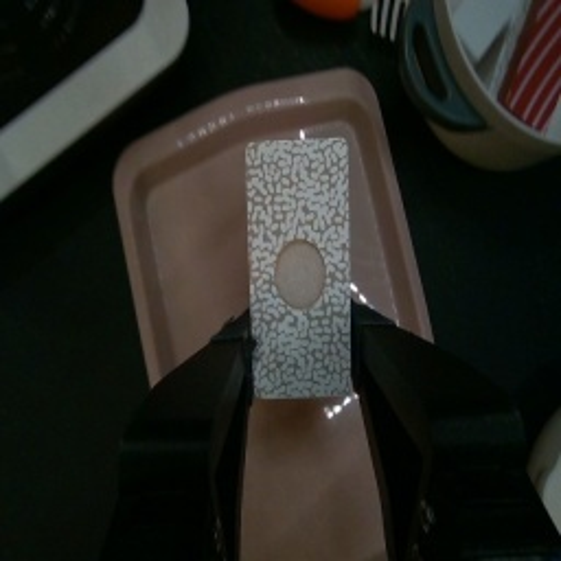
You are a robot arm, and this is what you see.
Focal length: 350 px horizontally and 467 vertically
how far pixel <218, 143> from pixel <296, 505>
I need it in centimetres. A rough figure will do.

Straight line: 16 cm.

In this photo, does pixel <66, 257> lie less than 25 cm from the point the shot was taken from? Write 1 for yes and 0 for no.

1

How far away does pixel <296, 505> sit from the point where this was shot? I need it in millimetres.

Maybe 188 mm.

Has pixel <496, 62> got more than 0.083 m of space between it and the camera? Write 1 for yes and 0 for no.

1

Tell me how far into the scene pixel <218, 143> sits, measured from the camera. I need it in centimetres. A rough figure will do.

Pixel <218, 143> sits about 20 cm away.

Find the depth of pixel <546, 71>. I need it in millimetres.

Somewhere near 170 mm.

